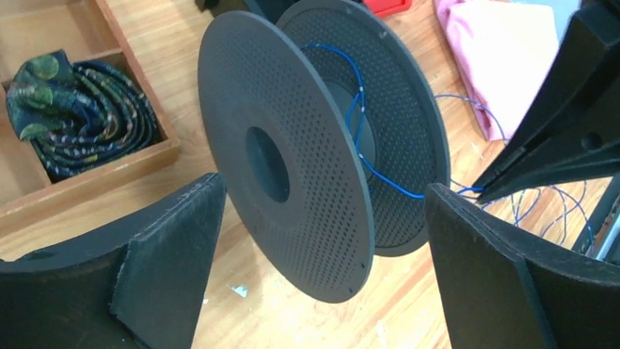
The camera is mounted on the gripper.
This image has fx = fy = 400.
If I pad the canvas so the patterned cloth at (79, 109) ends up centred, which side needs no padding, left or right?

right

After a vertical flip (top swapped with bottom), which half of the image would the patterned cloth at (79, 109) be in, right or left?

left

